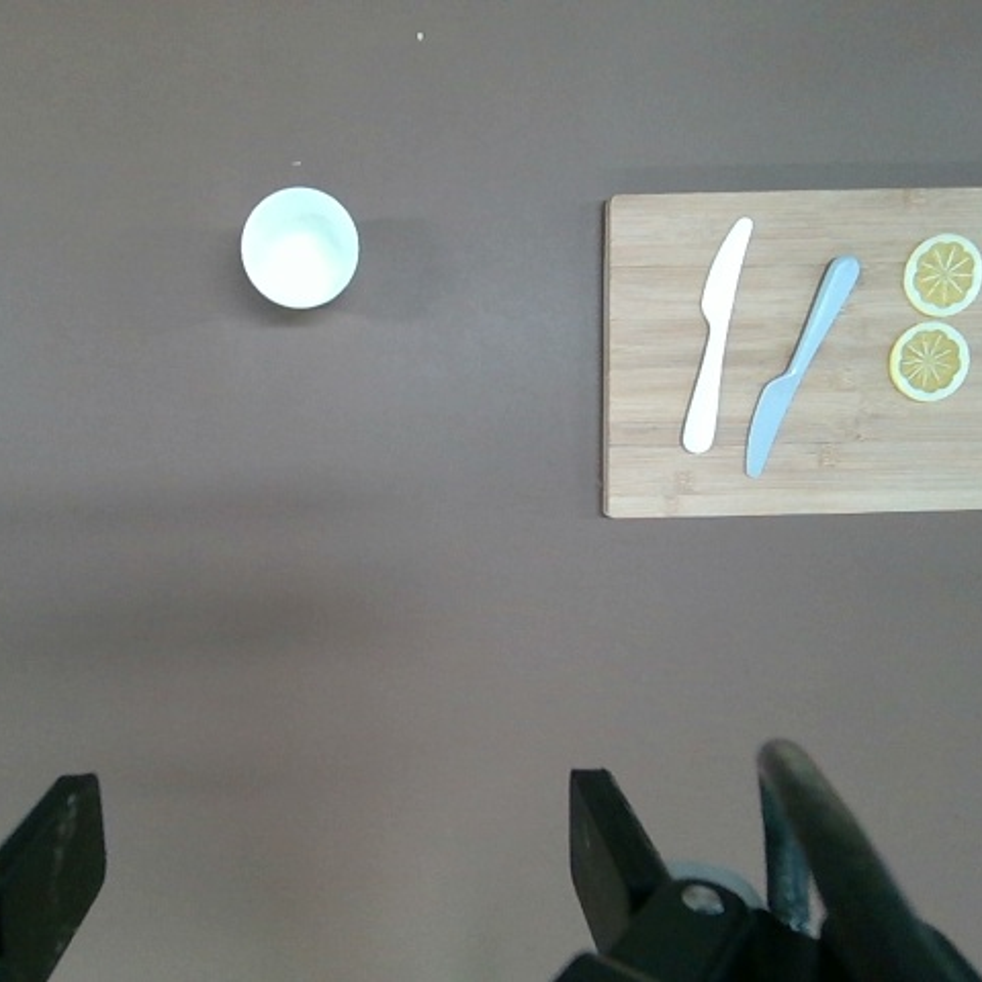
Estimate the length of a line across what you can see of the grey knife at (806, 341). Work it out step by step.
Real size: about 16.2 cm
Edge pixels: (747, 460), (848, 257)
Apparent size = sqrt((848 - 747)^2 + (460 - 257)^2) = 227 px
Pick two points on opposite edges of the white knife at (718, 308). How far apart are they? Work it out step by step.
Real size: about 16.9 cm
Edge pixels: (692, 453), (734, 223)
Apparent size = sqrt((734 - 692)^2 + (453 - 223)^2) = 234 px
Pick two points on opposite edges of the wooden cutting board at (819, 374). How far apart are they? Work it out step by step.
Real size: about 23.5 cm
Edge pixels: (816, 192), (822, 511)
Apparent size = sqrt((822 - 816)^2 + (511 - 192)^2) = 319 px
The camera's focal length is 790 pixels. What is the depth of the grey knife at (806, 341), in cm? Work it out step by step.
Depth = focal length * real size / apparent size = 790 * 16.2 / 227 = 56.4 cm
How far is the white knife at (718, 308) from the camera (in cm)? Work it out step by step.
Depth = focal length * real size / apparent size = 790 * 16.9 / 234 = 57.1 cm
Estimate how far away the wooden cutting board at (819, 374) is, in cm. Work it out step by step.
Depth = focal length * real size / apparent size = 790 * 23.5 / 319 = 58.2 cm
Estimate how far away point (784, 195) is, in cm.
57.0
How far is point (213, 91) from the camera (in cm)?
57.6
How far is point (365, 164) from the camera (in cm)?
58.2
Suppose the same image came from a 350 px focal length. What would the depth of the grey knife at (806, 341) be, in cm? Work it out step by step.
Depth = focal length * real size / apparent size = 350 * 16.2 / 227 = 25.0 cm
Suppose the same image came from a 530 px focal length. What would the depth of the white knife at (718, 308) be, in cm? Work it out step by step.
Depth = focal length * real size / apparent size = 530 * 16.9 / 234 = 38.3 cm
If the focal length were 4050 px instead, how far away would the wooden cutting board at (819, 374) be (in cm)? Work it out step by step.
Depth = focal length * real size / apparent size = 4050 * 23.5 / 319 = 298.4 cm
